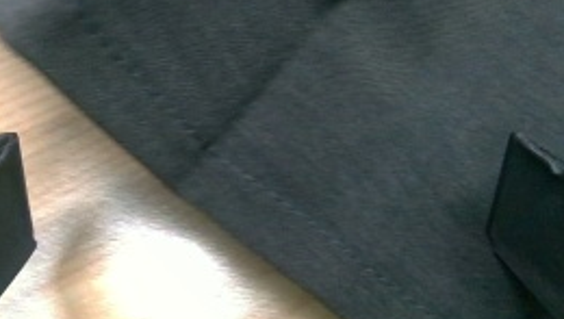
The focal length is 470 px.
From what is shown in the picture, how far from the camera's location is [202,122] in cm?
9.2

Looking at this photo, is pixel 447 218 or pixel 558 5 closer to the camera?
pixel 447 218

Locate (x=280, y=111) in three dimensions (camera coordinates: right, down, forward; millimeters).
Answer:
(0, -9, 94)

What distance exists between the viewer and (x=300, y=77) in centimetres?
9.7

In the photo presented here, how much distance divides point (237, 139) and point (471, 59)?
0.053 m

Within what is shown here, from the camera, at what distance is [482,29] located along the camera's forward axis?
107 mm

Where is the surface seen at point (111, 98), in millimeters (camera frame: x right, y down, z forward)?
(-34, -12, 92)

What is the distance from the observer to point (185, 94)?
9.3cm

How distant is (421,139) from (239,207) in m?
0.038

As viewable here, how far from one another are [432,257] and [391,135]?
0.024m

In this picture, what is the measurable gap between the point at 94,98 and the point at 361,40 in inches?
2.24

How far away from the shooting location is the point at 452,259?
0.086m

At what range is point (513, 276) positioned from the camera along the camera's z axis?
0.085 metres

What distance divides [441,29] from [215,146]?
0.055 metres

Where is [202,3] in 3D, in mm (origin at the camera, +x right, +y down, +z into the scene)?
(-17, -33, 98)

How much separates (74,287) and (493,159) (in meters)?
0.089

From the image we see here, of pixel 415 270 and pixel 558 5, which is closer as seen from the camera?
pixel 415 270

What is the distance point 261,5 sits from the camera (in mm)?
100

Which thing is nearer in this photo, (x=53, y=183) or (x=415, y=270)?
(x=415, y=270)

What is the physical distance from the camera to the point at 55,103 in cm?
11.3

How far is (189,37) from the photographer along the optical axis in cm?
9.5
